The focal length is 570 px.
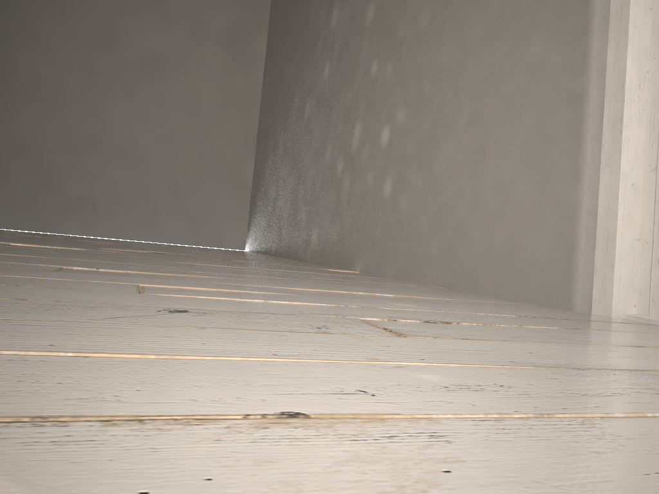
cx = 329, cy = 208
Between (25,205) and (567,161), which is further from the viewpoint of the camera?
(25,205)

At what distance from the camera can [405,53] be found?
2.50 metres

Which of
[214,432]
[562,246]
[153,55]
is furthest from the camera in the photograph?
[153,55]

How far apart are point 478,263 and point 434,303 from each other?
556 mm

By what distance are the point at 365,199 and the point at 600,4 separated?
148 cm

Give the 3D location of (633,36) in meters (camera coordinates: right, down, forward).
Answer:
(0.74, -0.42, 1.38)

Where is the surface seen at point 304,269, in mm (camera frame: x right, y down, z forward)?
(-107, 264, 2463)

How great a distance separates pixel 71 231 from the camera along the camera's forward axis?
16.7ft

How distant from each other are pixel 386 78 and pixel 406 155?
0.49 m

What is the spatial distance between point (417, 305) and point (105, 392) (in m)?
0.86

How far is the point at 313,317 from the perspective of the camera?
2.65ft

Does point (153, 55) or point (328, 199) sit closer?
point (328, 199)

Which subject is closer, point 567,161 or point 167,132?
point 567,161

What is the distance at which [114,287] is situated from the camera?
37.6 inches

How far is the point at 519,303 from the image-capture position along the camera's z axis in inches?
60.1

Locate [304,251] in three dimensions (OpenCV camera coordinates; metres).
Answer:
(-0.16, 0.27, 3.63)

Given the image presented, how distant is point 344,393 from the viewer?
0.39m

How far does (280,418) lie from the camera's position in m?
0.32

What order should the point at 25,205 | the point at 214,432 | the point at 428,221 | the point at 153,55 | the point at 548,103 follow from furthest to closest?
the point at 153,55
the point at 25,205
the point at 428,221
the point at 548,103
the point at 214,432

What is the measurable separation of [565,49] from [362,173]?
1.40 meters

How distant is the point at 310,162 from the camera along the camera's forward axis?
3.72m

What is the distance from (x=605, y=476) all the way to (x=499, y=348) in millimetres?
410

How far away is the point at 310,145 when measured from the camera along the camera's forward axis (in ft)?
12.4
